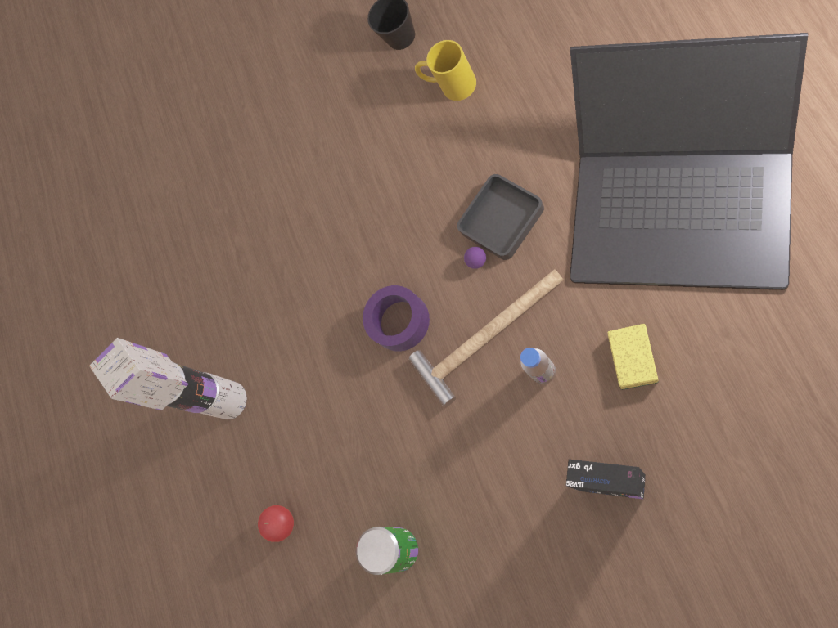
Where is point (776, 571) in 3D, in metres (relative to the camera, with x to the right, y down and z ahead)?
(0.537, 0.388, 1.247)

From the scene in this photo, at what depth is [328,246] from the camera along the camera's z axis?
5.325ft

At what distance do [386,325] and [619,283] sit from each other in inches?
16.90

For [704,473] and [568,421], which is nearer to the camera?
[704,473]

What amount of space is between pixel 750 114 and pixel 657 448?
1.845 feet

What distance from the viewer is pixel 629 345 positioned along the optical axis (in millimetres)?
1365

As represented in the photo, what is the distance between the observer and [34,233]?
6.122 ft

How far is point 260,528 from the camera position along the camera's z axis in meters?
1.46

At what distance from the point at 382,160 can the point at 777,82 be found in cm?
71.8

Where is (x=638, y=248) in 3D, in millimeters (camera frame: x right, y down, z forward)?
(376, -113, 1420)

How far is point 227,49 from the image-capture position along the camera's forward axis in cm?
182.4

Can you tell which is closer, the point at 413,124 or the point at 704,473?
the point at 704,473

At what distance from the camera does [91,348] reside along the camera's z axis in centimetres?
173.9

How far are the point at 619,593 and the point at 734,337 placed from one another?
0.45 metres

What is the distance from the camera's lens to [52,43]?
1996mm

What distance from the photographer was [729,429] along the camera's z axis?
4.316ft

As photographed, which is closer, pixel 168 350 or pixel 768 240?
pixel 768 240

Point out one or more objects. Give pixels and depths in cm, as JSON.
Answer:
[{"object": "box", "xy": [138, 374], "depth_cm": 127.2}, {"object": "can", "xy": [386, 550], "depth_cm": 132.6}]
